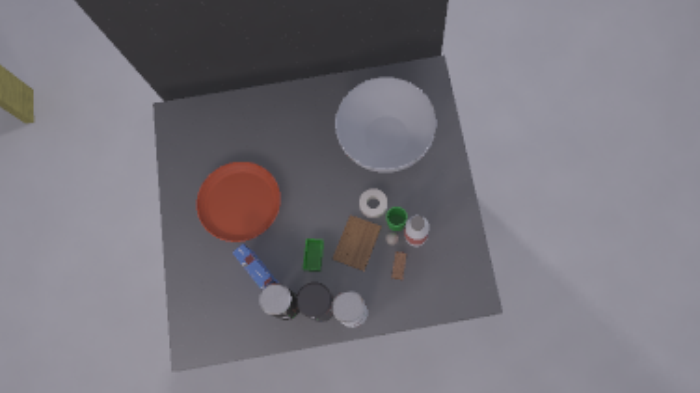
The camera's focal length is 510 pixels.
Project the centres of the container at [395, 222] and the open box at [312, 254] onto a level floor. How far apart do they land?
0.208 meters
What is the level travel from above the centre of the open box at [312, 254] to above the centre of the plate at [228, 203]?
0.221 meters
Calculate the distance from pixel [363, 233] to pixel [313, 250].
0.123 meters
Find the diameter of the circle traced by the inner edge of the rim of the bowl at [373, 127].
0.229 meters
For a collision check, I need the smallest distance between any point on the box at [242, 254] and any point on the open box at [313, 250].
0.062 meters
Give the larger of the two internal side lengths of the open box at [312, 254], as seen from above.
0.066 meters
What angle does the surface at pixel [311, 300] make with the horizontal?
0 degrees
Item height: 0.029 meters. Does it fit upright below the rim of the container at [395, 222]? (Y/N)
Y
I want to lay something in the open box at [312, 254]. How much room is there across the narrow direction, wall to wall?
0.032 meters
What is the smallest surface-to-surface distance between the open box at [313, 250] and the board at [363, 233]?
0.024 meters
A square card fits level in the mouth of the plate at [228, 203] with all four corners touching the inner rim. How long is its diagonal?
0.193 meters
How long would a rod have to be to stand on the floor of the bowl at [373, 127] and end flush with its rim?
0.073 meters
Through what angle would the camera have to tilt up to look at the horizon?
70 degrees
